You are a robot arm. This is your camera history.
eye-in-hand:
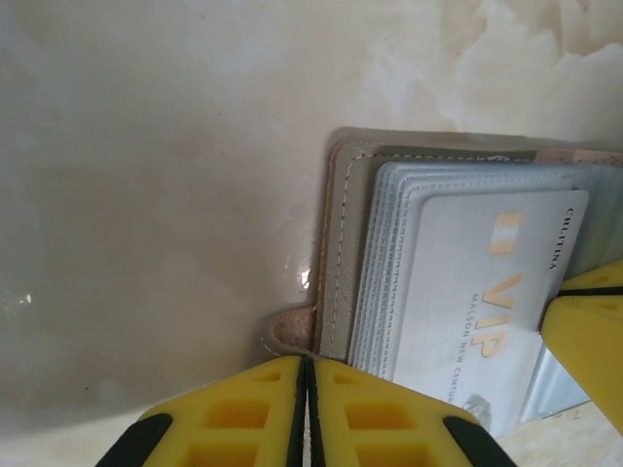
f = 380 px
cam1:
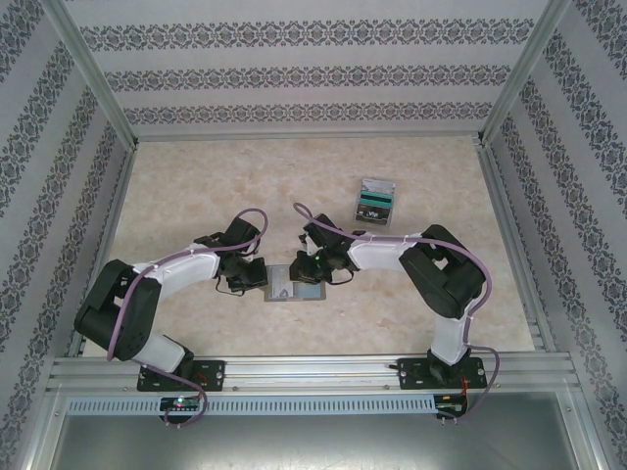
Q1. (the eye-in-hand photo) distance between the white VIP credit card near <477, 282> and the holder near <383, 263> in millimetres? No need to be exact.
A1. 30 millimeters

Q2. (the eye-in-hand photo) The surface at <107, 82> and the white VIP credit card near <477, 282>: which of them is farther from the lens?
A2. the white VIP credit card near <477, 282>

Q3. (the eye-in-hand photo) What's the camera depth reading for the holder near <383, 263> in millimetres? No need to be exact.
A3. 90 millimeters

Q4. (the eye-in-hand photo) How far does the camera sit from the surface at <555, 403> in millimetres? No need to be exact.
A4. 140 millimeters

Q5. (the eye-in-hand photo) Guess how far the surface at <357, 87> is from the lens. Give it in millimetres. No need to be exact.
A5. 81 millimeters

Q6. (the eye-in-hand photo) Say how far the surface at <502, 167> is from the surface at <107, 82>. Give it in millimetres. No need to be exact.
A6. 87 millimeters

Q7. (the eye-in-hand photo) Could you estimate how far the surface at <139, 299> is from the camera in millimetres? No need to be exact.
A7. 81 millimeters

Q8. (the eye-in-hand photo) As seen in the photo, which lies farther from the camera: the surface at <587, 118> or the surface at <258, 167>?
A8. the surface at <587, 118>

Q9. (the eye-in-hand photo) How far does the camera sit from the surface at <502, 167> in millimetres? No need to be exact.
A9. 92 millimeters

